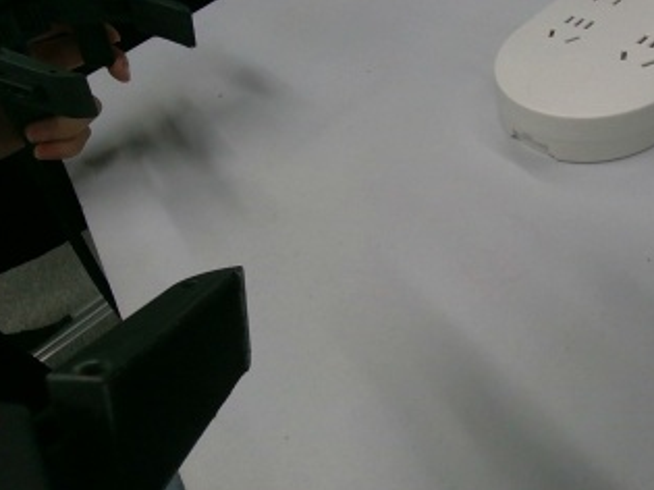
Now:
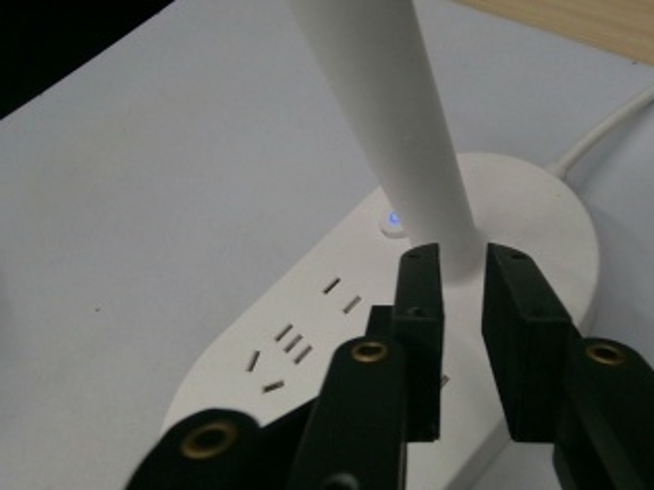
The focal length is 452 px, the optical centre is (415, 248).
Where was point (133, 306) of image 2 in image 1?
[398, 65]
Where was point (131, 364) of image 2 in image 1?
[410, 91]
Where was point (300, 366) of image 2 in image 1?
[589, 28]
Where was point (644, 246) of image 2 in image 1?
out of view
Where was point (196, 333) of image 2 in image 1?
[459, 69]
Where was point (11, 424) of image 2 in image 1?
[319, 131]
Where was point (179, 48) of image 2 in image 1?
out of view
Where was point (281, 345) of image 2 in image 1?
[570, 23]
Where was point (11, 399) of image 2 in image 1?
[313, 120]
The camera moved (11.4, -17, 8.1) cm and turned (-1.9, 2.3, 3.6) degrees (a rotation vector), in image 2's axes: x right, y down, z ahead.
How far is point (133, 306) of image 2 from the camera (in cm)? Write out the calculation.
In image 1: (398, 65)
Lens distortion: small
Corrected for the turn = (398, 65) rotated by (1.9, -2.3, -3.6) degrees = (367, 49)
Disparity in y = 49 − 306 = -257 px
Pixels from centre = 49 − 248 = -199 px
Depth = (focal length × move down − pixels from centre × move ahead) / disparity = (452 × (-17) − (-199) × 8.1) / (-257) = (-7684 − (-1611.9)) / (-257) = -6072.1 / (-257) = 23.6 cm
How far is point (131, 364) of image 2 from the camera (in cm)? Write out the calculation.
In image 1: (410, 91)
Lens distortion: small
Corrected for the turn = (410, 91) rotated by (1.9, -2.3, -3.6) degrees = (381, 75)
Disparity in y = 75 − 364 = -289 px
Pixels from centre = 75 − 248 = -173 px
Depth = (focal length × move down − pixels from centre × move ahead) / disparity = (452 × (-17) − (-173) × 8.1) / (-289) = (-7684 − (-1401.3)) / (-289) = -6282.7 / (-289) = 21.7 cm
